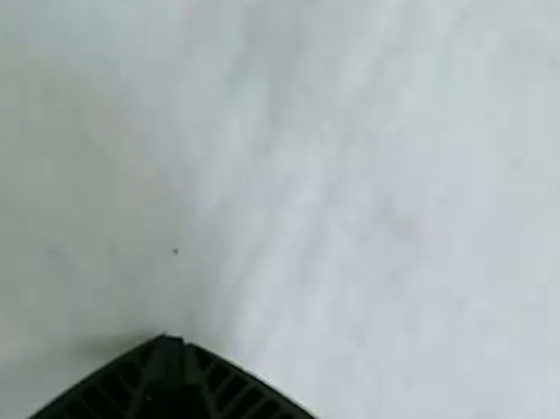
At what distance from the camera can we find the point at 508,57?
11.9cm

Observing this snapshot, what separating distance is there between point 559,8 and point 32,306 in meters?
0.100

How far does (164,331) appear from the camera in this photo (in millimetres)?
124

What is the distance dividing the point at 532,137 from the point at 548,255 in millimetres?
20

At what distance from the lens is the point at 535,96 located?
0.394 ft

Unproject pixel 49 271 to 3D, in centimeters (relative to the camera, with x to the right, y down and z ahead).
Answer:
(-4.0, 1.1, 12.2)

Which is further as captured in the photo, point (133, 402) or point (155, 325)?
point (155, 325)

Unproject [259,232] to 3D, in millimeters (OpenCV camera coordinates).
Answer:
(-4, 4, 122)

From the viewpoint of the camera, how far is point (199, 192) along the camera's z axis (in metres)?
0.121

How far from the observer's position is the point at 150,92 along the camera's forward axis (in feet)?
0.388

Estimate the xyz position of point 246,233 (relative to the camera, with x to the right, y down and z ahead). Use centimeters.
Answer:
(-0.6, 0.4, 12.2)

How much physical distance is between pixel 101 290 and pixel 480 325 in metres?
0.066

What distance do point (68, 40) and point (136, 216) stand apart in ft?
0.102

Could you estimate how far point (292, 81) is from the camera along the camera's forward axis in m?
0.119

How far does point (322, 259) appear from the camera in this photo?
0.123 metres

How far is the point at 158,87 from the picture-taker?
0.118m

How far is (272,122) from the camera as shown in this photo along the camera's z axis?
0.393 ft

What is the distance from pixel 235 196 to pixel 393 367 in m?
0.041

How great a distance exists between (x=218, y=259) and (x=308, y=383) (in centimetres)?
2.8
